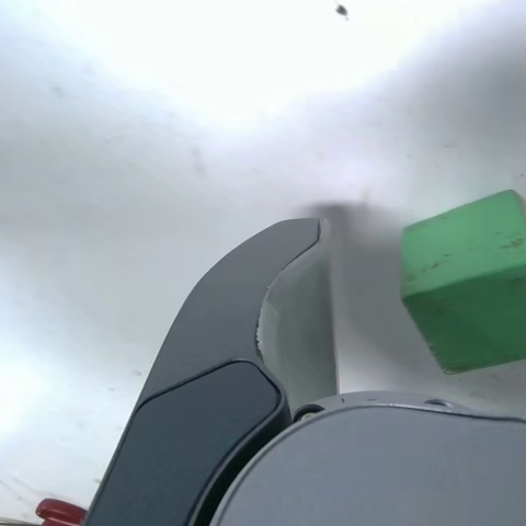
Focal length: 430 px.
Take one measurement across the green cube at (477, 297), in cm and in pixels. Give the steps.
Actual span ≈ 5.2 cm
Opposite edges: (447, 212), (501, 363)
Span in pixels = √((501 − 447)² + (363 − 212)²) = 160 px
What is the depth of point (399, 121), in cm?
13.5
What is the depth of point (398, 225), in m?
0.16
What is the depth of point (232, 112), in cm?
14.3
